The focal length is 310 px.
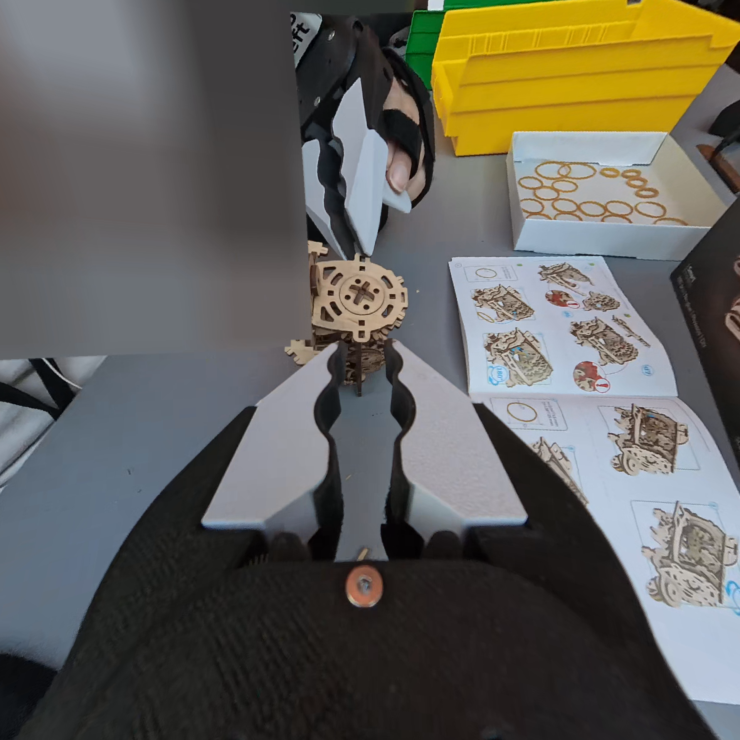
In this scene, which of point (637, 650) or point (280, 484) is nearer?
point (637, 650)

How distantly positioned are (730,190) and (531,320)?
0.33 m

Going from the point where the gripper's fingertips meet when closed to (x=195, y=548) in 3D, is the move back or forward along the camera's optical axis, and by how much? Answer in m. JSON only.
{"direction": "back", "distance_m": 0.094}

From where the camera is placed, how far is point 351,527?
185mm

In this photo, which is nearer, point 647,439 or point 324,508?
point 324,508

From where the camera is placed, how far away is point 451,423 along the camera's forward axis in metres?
0.09

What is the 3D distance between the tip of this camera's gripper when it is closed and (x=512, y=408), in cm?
12.1

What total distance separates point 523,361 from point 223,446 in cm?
21.0

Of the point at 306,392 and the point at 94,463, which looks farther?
the point at 94,463

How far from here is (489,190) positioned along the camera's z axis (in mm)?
371

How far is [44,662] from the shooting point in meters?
0.16

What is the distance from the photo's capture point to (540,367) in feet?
0.73

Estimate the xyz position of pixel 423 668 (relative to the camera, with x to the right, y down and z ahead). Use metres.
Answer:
(0.007, 0.040, 0.042)

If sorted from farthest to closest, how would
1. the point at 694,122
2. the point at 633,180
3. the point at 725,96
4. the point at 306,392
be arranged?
the point at 725,96
the point at 694,122
the point at 633,180
the point at 306,392

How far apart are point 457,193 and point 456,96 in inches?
4.18

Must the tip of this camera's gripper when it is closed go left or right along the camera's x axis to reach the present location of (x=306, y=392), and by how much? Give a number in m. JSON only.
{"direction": "left", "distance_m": 0.019}

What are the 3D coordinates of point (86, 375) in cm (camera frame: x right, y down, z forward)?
(-23.9, 0.4, 26.2)

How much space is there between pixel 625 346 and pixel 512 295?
88mm

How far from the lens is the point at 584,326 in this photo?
0.786 ft

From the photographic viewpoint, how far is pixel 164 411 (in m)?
0.23

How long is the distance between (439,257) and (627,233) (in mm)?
164

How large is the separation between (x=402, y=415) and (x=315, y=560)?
122 mm

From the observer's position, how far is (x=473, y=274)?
29.0 centimetres

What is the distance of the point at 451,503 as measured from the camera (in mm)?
67

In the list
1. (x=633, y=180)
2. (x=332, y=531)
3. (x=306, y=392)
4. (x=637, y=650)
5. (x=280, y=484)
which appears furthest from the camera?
(x=633, y=180)

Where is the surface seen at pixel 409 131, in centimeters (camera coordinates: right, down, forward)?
(2.4, -14.5, 18.9)

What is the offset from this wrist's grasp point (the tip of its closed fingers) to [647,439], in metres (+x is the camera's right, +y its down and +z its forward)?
(0.174, 0.056, 0.040)
